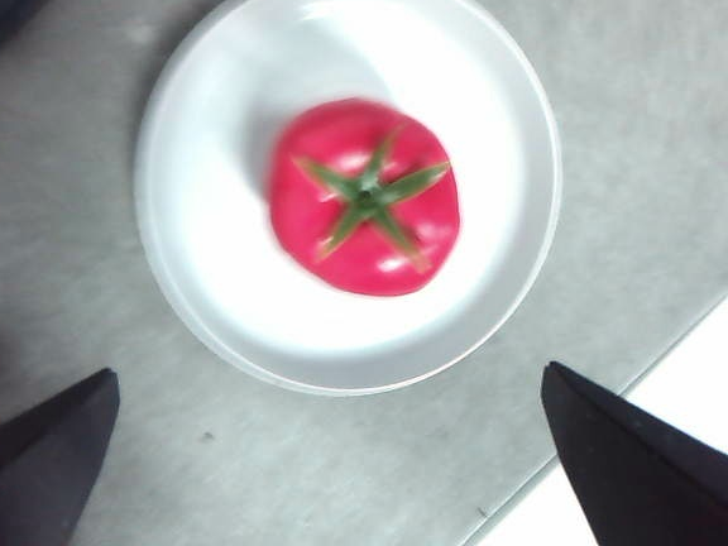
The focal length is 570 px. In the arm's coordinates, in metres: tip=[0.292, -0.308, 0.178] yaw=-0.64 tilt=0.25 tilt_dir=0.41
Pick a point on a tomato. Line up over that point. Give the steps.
Tomato: pixel (362, 195)
Spot straight below the gripper: (295, 262)
Error right in the image: about 0.020 m
Error up in the image: about 0.036 m
Image right, in the arm's axes = (cos(yaw), sin(yaw)) = (cos(-0.64), sin(-0.64)) = (0.802, -0.597)
Image up, in the arm's axes = (-sin(yaw), cos(yaw)) = (0.597, 0.802)
Move = error right * image right + error up * image up = 0.020 * (0.802, -0.597) + 0.036 * (0.597, 0.802) = (0.038, 0.017) m
Goal = tip + move = (0.292, -0.308) + (0.038, 0.017) = (0.330, -0.291) m
Length of the move = sqrt(0.038^2 + 0.017^2) = 0.042 m
Lined up already (within 0.02 m)? 0.042 >= 0.02, so no
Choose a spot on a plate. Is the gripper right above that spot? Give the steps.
Plate: pixel (327, 30)
Spot straight below the gripper: (295, 262)
Error right in the image: about 0.015 m
Error up in the image: about 0.102 m
Image right, in the arm's axes = (cos(yaw), sin(yaw)) = (cos(-0.64), sin(-0.64)) = (0.802, -0.597)
Image up, in the arm's axes = (-sin(yaw), cos(yaw)) = (0.597, 0.802)
Move = error right * image right + error up * image up = 0.015 * (0.802, -0.597) + 0.102 * (0.597, 0.802) = (0.073, 0.073) m
Goal = tip + move = (0.292, -0.308) + (0.073, 0.073) = (0.365, -0.235) m
Length of the move = sqrt(0.073^2 + 0.073^2) = 0.103 m
Lined up (within 0.02 m)? 0.103 >= 0.02, so no
